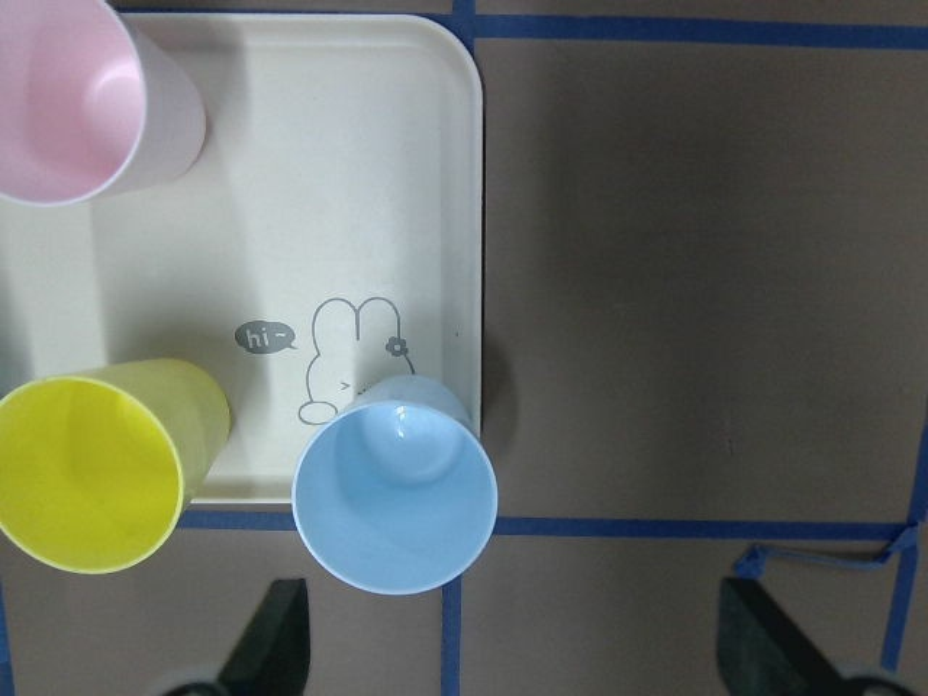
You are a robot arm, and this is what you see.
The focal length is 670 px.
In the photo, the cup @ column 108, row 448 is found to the left of the gripper.
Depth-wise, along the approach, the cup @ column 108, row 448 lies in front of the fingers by 145 millimeters.
